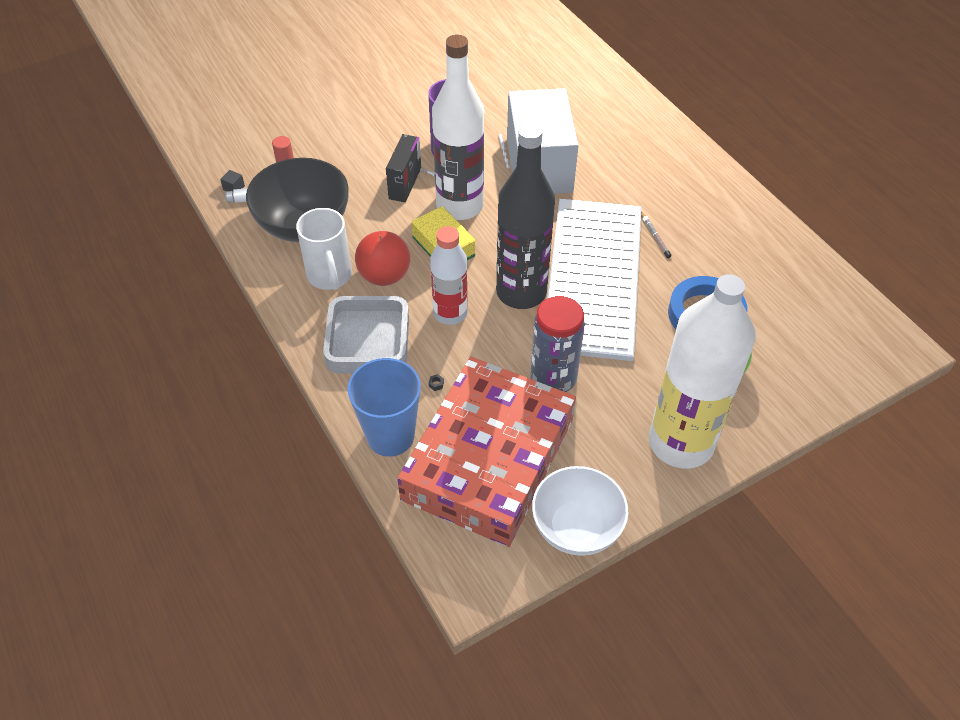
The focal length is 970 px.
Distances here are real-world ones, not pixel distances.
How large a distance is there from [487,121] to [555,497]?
2.448 feet

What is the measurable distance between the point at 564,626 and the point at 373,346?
0.88 m

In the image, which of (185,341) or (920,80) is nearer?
(185,341)

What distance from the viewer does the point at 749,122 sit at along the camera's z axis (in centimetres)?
291.2

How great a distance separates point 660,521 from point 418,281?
51.1 centimetres

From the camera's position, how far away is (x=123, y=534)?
209.1 cm

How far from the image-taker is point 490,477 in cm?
118.8

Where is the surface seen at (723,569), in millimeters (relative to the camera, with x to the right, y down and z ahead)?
(513, 441, 2046)

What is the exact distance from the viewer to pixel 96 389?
7.609 feet

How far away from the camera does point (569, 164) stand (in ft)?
5.00

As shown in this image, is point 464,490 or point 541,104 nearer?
point 464,490

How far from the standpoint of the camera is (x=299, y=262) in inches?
58.25

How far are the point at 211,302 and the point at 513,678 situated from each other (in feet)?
4.01

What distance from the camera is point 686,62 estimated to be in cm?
308.7

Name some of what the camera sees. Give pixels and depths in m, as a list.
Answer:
- box (487, 450): 1.211 m
- bowl (579, 510): 1.223 m

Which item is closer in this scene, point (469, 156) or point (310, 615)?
point (469, 156)

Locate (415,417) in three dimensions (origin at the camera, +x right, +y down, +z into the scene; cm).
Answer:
(-8.2, 7.3, 123.2)

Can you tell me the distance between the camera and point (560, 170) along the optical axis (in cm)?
153.1
